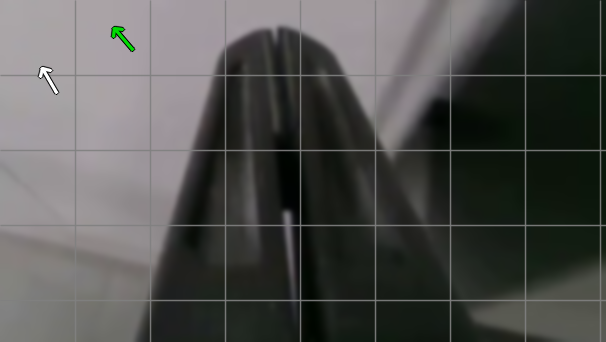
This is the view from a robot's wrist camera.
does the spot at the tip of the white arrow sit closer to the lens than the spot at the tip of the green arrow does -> no
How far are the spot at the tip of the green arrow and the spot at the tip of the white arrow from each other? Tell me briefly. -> ~3.3 in
